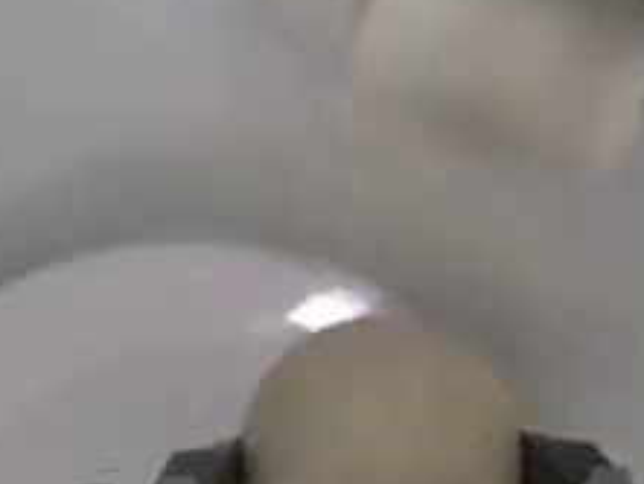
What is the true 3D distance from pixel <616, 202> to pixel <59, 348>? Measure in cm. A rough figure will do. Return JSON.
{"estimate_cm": 27}
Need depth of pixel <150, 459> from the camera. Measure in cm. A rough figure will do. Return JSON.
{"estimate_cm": 42}
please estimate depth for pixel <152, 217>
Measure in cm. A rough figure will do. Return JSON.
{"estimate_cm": 44}
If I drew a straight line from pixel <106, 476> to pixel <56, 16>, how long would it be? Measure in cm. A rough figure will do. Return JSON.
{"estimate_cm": 20}
